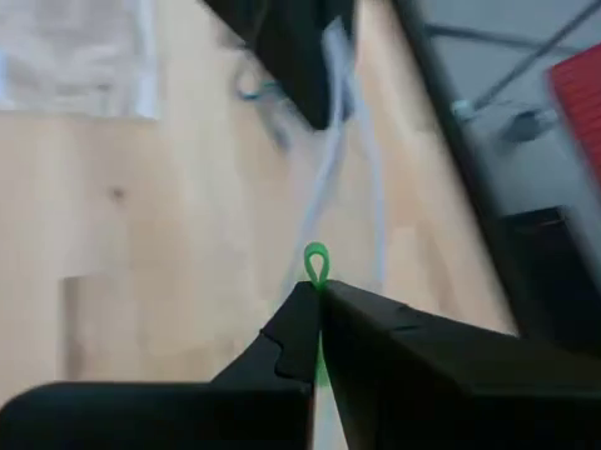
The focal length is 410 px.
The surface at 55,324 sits 24 cm from the camera.
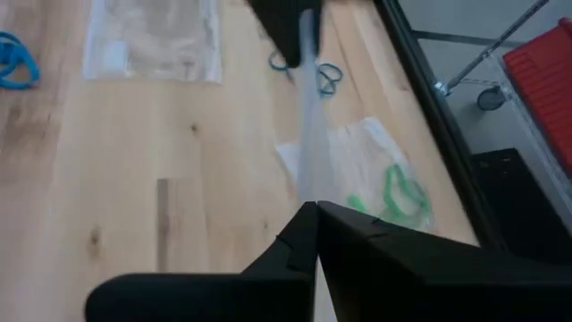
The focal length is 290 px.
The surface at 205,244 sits 27 cm from the camera.
